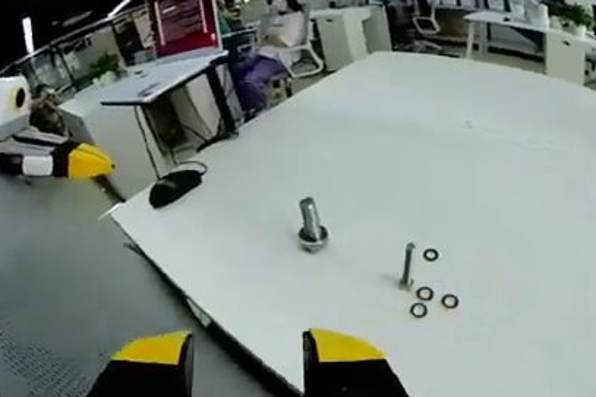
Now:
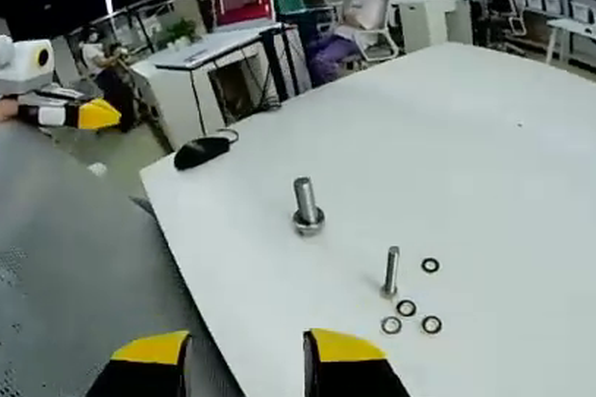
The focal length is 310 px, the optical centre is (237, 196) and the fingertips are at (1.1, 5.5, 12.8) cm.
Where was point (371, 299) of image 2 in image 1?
[391, 293]
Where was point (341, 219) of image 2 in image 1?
[344, 230]
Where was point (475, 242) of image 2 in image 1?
[463, 229]
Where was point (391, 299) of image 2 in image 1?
[409, 289]
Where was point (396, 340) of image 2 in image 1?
[423, 322]
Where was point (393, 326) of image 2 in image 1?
[420, 310]
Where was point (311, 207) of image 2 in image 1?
[315, 225]
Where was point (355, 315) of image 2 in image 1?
[378, 309]
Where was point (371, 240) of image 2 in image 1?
[374, 244]
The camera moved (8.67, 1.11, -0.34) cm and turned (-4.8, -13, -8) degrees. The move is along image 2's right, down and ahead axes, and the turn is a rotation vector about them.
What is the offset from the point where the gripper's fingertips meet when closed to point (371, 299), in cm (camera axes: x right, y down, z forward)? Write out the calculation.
Match in image 1: (391, 293)
Lens distortion: too large to triangulate
Estimated depth ~ 25.2 cm
Right of the camera ~ 12.2 cm
Down from the camera ~ 9.4 cm
Offset = (right, down, depth) - fingertips = (12.2, 9.4, 25.2) - (1.1, 5.5, 12.8) = (11.1, 3.9, 12.4) cm
Would closing now pinch that exact spot? no
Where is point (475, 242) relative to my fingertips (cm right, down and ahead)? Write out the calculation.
Match in image 1: (463, 229)
Lens distortion: too large to triangulate
Estimated depth ~ 25.1 cm
Right of the camera ~ 24.9 cm
Down from the camera ~ 4.8 cm
Offset = (right, down, depth) - fingertips = (24.9, 4.8, 25.1) - (1.1, 5.5, 12.8) = (23.8, -0.7, 12.3) cm
Would closing now pinch that exact spot? no
